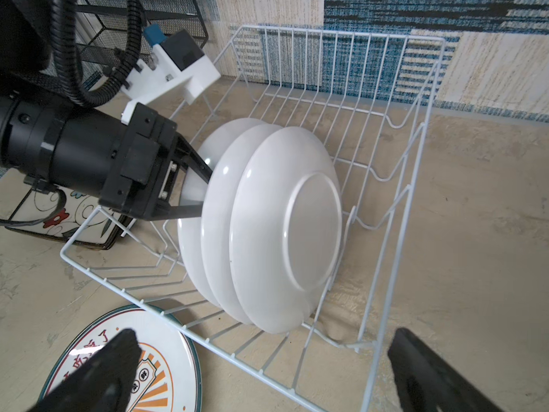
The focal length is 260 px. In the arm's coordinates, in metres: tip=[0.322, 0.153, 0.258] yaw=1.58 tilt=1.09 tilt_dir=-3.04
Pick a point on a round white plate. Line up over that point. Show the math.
Round white plate: at (285, 216)
Going straight down, the gripper lands at: (300, 379)
Error right in the picture ≈ 0.006 m, after correcting for the viewing angle (in raw pixels, the point is left of the landing spot)
Error up in the picture ≈ 0.101 m
Picture right, in the arm's axes = (cos(yaw), sin(yaw)) = (cos(1.58), sin(1.58)) = (-0.009, 1.000)
Picture up, in the arm's axes = (-sin(yaw), cos(yaw)) = (-1.000, -0.009)
Move = error right × picture right + error up × picture up = 0.006 × (-0.009, 1.000) + 0.101 × (-1.000, -0.009) = (-0.101, 0.005) m
Target = tip + move = (0.322, 0.153) + (-0.101, 0.005) = (0.221, 0.158) m
Length of the move = √((-0.101)² + 0.005²) = 0.101 m
Lined up to begin with (within 0.02 m)? 0.101 ≥ 0.02, so no
